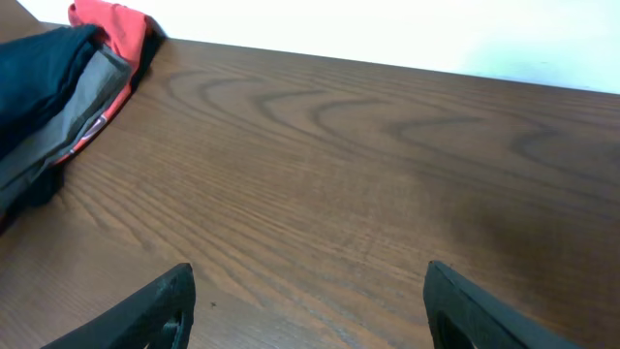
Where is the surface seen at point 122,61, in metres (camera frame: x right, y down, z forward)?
(-0.309, -0.187, 0.522)

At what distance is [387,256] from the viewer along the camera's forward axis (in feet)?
1.04

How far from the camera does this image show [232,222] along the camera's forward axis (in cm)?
37.8

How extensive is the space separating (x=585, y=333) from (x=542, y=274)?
1.95 inches

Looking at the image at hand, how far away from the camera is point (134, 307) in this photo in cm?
6.8

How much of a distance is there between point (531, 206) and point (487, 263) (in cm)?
7.4

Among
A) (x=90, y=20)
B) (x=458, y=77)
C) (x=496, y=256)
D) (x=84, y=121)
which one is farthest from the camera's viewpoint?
(x=90, y=20)

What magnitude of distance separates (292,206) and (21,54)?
0.52 metres

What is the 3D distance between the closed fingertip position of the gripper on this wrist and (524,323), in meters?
0.06

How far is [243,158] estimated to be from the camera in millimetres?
419

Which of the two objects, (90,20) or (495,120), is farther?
(90,20)

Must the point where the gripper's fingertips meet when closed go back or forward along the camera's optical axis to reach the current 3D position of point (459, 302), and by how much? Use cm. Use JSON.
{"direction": "back", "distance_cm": 2.3}

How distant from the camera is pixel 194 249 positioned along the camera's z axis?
1.218 feet

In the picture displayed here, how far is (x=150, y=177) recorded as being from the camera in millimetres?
440

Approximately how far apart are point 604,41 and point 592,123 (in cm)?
8.3

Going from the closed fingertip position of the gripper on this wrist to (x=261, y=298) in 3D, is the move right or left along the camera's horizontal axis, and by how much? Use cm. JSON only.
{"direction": "left", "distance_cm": 4.8}

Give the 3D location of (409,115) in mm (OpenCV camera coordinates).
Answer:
(128, -71, 392)

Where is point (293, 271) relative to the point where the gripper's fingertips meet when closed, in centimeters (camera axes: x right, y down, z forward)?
(-1.5, 7.0, 23.8)

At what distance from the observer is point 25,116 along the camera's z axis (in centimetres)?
47.8

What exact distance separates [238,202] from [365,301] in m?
0.19

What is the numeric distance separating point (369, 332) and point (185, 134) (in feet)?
1.18

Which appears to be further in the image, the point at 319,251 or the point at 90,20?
the point at 90,20

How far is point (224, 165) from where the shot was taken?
42.1cm

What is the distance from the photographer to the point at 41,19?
0.76 meters

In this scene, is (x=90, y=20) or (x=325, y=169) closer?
(x=325, y=169)

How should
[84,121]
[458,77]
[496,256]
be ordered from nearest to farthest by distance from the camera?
1. [496,256]
2. [458,77]
3. [84,121]

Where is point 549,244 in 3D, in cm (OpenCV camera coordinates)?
(22.6, 6.7, 29.0)
